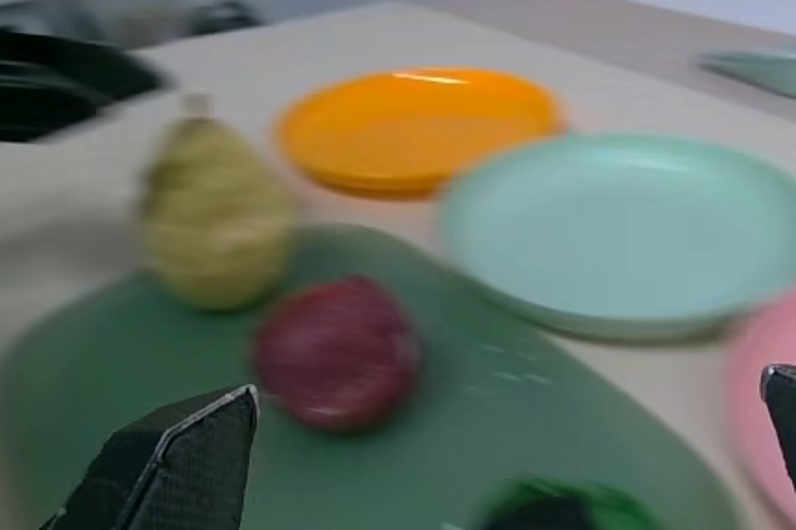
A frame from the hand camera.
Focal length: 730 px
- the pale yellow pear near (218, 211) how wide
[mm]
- 73 mm, roughly.
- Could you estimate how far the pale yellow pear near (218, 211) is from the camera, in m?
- Roughly 0.315 m.
